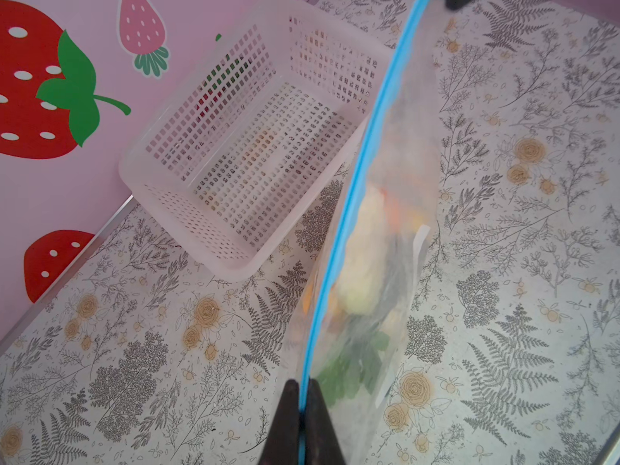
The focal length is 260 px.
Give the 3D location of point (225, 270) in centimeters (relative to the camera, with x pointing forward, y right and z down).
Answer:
(30.1, -10.0, 4.2)

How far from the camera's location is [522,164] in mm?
392

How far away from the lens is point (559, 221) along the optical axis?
364 mm

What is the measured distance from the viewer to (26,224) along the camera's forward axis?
15.44 inches

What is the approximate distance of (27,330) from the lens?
0.435 metres

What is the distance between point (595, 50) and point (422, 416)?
1.872 ft

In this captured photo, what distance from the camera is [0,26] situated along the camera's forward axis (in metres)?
0.281

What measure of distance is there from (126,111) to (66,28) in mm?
111

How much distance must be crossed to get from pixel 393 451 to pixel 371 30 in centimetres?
63.2

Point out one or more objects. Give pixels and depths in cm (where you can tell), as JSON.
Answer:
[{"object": "white basket", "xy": [223, 133], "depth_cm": 46.4}, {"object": "zipper", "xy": [361, 160]}]

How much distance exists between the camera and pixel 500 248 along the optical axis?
1.199ft

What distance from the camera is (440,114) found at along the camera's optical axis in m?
0.433

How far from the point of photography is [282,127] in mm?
464

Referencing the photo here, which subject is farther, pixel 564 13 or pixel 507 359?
pixel 564 13

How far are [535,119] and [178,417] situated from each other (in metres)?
0.673

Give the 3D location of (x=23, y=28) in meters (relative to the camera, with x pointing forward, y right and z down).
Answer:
(0.293, -0.321, -0.215)

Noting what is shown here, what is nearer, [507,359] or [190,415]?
[507,359]

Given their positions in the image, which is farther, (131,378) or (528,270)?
(131,378)
